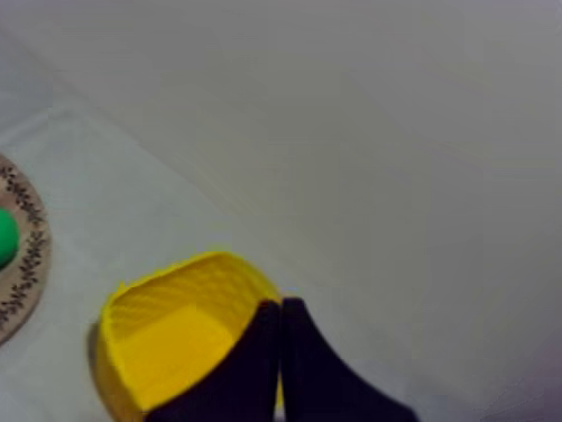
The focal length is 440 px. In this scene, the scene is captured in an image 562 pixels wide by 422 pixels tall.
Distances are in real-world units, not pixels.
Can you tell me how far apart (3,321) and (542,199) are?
2.147ft

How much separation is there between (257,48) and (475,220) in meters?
0.368

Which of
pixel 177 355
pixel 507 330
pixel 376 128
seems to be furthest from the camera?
pixel 507 330

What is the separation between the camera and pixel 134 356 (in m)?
0.444

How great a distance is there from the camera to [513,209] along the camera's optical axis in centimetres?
52.5

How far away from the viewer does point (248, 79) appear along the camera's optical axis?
1.824ft

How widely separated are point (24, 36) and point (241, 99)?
413 mm

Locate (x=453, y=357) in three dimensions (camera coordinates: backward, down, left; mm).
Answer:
(-674, 251, -293)

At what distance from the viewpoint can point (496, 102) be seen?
470 millimetres

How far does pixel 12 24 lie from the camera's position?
59.9 centimetres

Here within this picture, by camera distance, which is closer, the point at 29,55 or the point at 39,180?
the point at 39,180

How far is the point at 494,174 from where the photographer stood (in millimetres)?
513

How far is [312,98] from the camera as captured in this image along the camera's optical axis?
543 mm

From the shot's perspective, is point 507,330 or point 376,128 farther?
point 507,330

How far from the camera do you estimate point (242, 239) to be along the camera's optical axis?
65.5 centimetres

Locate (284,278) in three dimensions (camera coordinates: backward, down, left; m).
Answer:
(-0.661, 0.103, -0.005)

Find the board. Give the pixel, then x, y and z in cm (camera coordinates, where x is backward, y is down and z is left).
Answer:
(27,269), at (-41.6, 6.4, 27.7)

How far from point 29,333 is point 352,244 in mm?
447
